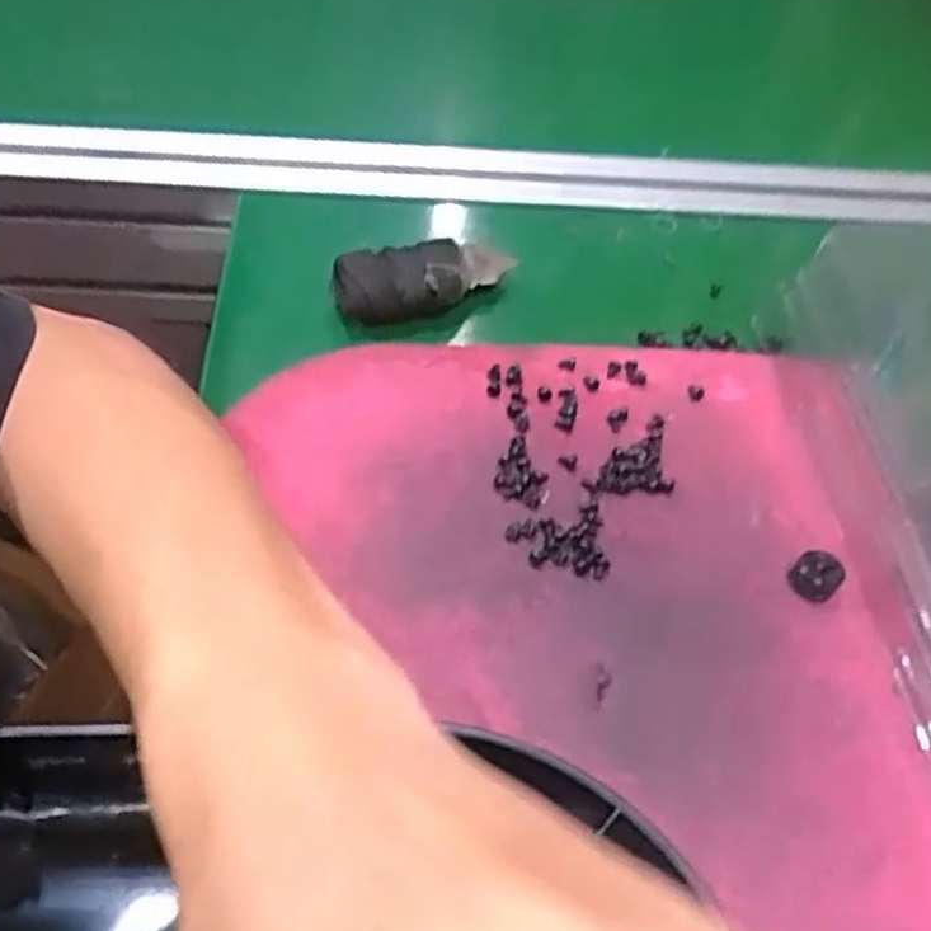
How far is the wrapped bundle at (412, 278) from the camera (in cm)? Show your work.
Edges: (333, 293), (515, 265)
Real size: about 7.3 cm
Apparent size = sqrt((515 - 333)^2 + (293 - 265)^2) = 184 px
Focal length: about 940 px
Depth = focal length * real size / apparent size = 940 * 7.3 / 184 = 37.3 cm
